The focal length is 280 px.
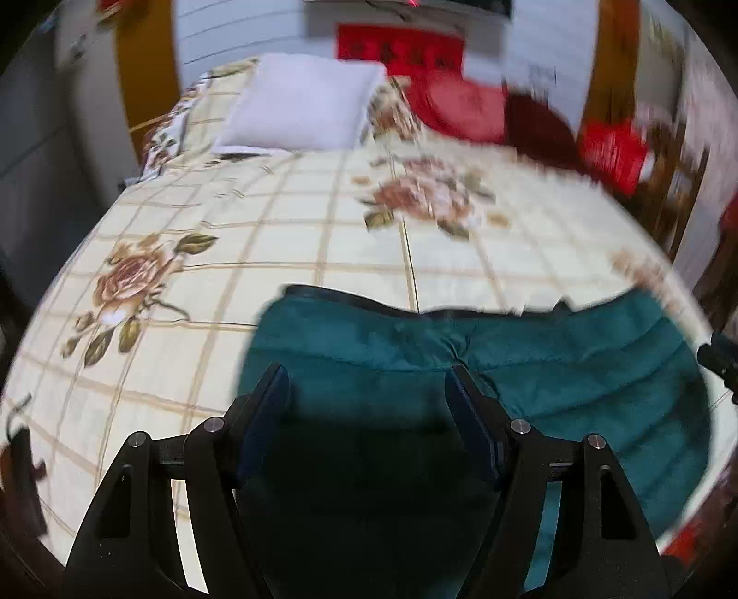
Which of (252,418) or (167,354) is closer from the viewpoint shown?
(252,418)

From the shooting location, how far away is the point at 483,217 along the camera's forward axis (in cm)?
43.4

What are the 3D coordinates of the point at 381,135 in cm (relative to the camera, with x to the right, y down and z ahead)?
(4.9, -52.8, 78.9)

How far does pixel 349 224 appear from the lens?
1.329 feet

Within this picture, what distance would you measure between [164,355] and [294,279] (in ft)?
0.578

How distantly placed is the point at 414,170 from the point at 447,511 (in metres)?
0.591

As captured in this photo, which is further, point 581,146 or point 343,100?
point 581,146

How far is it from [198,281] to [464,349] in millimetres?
321

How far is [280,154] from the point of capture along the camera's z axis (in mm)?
604

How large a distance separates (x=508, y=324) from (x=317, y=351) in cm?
13.9

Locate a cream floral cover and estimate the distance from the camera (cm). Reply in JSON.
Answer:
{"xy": [277, 221], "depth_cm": 40.7}

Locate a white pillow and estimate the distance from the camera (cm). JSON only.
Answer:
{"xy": [300, 106], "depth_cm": 59.5}

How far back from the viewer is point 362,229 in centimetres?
39.6

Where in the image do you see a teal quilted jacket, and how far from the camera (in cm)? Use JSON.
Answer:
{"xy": [531, 369], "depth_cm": 16.1}

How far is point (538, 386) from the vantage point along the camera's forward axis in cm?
14.6

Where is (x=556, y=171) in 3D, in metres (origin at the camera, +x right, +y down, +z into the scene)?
(0.641, -0.438, 0.721)

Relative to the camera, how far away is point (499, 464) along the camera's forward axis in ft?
0.190

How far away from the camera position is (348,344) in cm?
16.8

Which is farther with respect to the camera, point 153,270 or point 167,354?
point 153,270

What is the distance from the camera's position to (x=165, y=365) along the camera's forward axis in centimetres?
24.1
